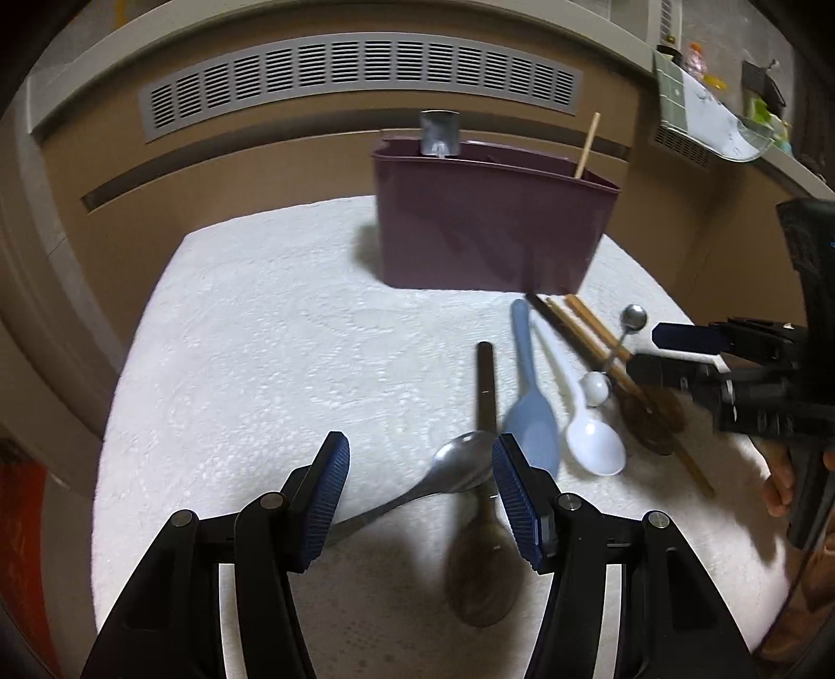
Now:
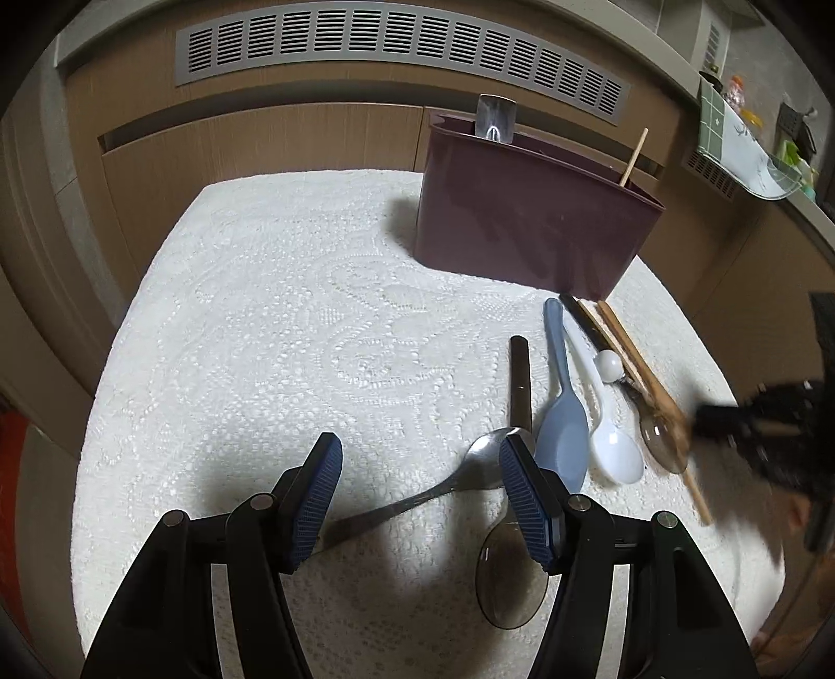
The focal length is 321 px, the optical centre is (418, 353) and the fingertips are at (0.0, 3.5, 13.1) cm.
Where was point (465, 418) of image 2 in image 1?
[431, 427]
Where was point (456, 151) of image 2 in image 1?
[400, 175]
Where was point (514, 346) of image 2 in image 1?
[479, 352]
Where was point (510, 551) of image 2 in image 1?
[478, 553]
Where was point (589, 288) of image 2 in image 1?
[557, 283]
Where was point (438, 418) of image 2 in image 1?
[405, 429]
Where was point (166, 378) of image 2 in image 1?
[164, 417]
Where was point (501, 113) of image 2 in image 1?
[444, 126]
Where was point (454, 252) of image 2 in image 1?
[420, 269]
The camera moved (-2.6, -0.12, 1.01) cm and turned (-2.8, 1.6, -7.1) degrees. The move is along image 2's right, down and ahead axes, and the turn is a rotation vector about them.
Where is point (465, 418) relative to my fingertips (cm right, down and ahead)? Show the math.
Same point in image 1: (431, 427)
Lens distortion: small
With the camera's turn undone = (431, 427) rotated by (2.8, -1.6, 7.1) degrees = (414, 411)
Shift in x = 414 − 465 = -51 px
Pixels from centre = 414 − 418 = -4 px
Depth = (focal length × move right − pixels from centre × move ahead) / shift = (321 × (-2.6) − (-4) × 1.01) / (-51) = (-834.6 − (-4.04)) / (-51) = -830.56 / (-51) = 16.3 cm
Right of the camera = (x − centre x) × depth / focal length = (465 − 418) × 16.3 / 321 = 2.4 cm
Down from the camera = (y − centre y) × depth / focal length = (418 − 353) × 16.3 / 321 = 3.3 cm
Offset = (right, down, depth) − fingertips = (2.4, 3.3, 16.3) − (0.0, 3.5, 13.1) = (2.4, -0.2, 3.2) cm
Between the fingers? no
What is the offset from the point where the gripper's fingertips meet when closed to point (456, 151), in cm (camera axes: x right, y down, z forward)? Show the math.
Same point in image 1: (400, 175)
Lens distortion: too large to triangulate
Depth ≈ 16.3 cm
Right of the camera ≈ 2.3 cm
Down from the camera ≈ -12.0 cm
Offset = (right, down, depth) − fingertips = (2.3, -12.0, 16.3) − (0.0, 3.5, 13.1) = (2.3, -15.5, 3.2) cm
Between the fingers? no
